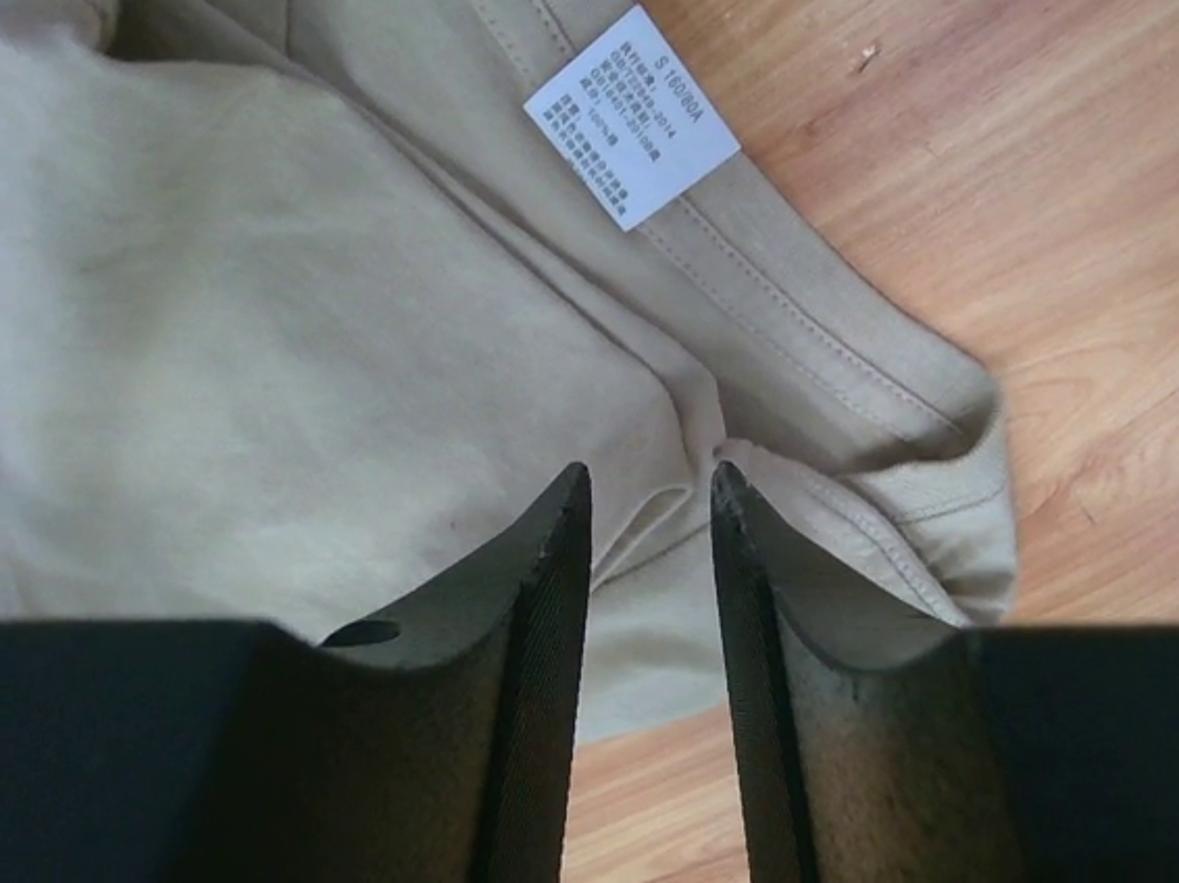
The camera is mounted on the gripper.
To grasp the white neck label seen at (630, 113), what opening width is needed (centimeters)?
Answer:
Approximately 2.8 centimeters.
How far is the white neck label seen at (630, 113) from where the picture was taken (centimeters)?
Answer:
Approximately 14.8 centimeters.
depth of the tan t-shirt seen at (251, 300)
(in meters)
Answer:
Approximately 0.176 meters.
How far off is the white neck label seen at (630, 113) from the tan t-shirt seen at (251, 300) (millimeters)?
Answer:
Approximately 94 millimeters.
